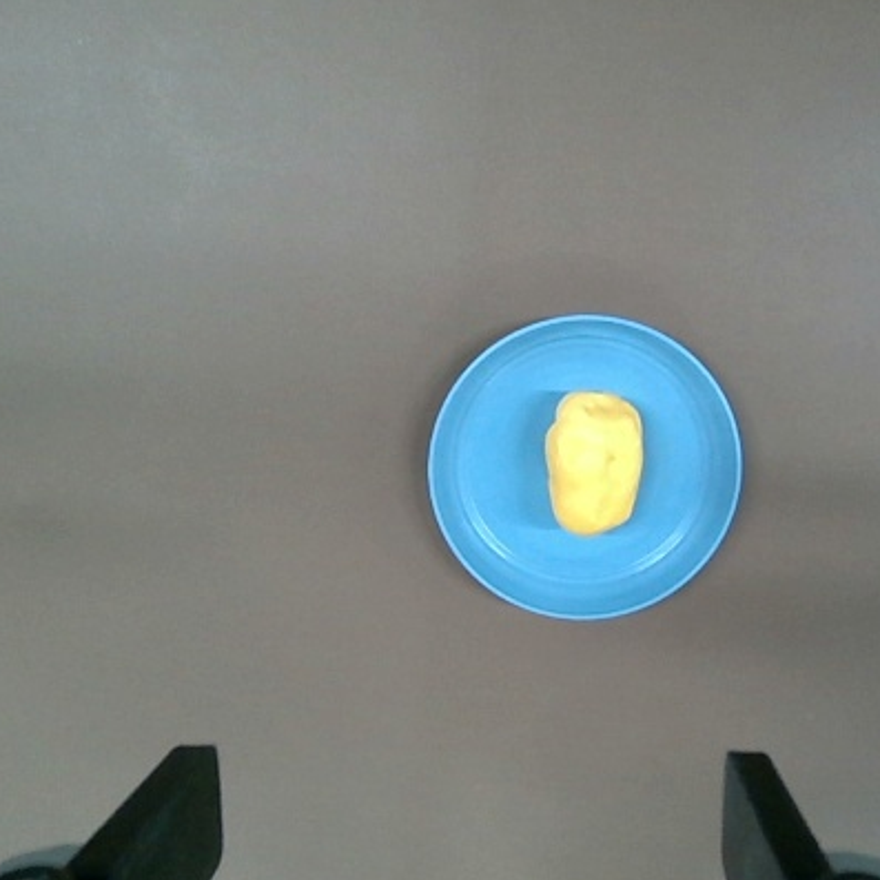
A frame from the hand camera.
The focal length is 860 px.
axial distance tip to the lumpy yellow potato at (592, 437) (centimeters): 34.8
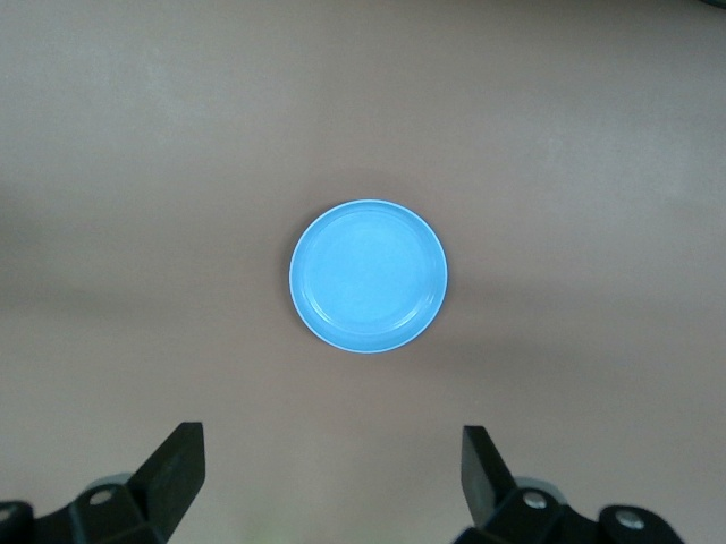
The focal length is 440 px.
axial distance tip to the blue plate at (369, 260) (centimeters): 40.2
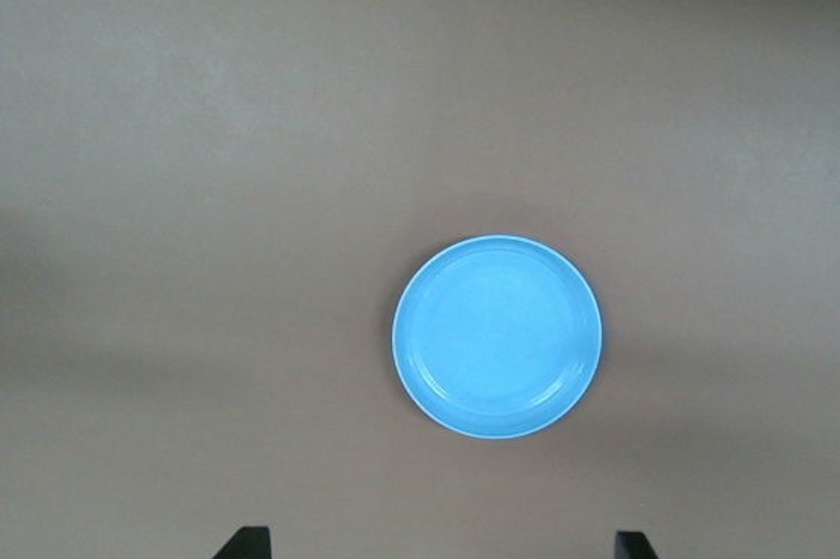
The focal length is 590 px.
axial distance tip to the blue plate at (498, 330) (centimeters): 40.3
